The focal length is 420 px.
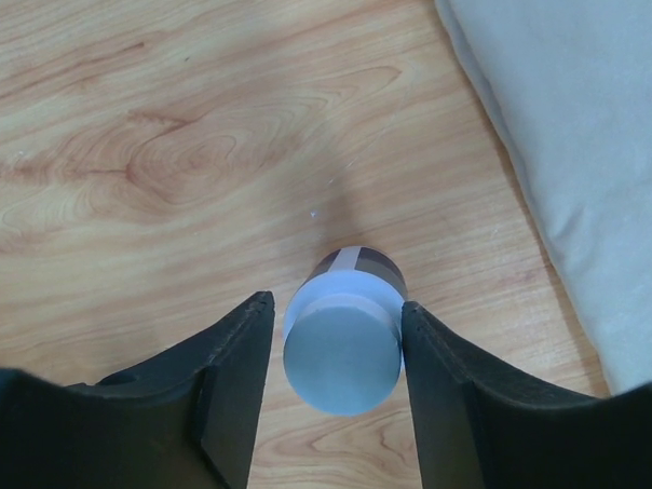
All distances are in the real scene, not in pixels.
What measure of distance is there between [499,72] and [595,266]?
0.310ft

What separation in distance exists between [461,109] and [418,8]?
2.01 inches

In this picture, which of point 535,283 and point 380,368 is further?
point 535,283

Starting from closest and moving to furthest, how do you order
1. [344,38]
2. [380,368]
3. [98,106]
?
[380,368]
[344,38]
[98,106]

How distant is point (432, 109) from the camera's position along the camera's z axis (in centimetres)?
20.2

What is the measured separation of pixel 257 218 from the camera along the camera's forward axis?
0.730 feet

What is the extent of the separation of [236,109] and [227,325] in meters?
0.14

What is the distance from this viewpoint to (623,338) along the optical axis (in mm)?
183

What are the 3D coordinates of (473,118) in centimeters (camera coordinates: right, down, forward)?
(7.1, -6.0, 20.0)

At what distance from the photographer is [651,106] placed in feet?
0.56

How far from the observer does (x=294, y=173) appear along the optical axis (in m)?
0.22

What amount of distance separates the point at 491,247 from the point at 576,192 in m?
0.05

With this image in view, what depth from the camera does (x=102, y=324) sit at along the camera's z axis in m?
0.24

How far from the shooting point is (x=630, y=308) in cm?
18.1

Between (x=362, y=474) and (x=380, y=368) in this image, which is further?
(x=362, y=474)

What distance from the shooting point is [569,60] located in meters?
0.17

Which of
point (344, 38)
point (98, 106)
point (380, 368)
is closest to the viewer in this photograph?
point (380, 368)

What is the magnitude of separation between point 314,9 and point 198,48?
2.41 inches

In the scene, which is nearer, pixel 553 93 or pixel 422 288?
pixel 553 93

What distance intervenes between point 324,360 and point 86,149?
0.599 feet

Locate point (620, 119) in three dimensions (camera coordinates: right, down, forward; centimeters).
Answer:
(12.3, -5.2, 17.2)

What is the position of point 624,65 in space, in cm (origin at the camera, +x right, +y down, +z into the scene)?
(12.2, -7.3, 16.8)

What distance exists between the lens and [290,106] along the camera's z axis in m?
0.21
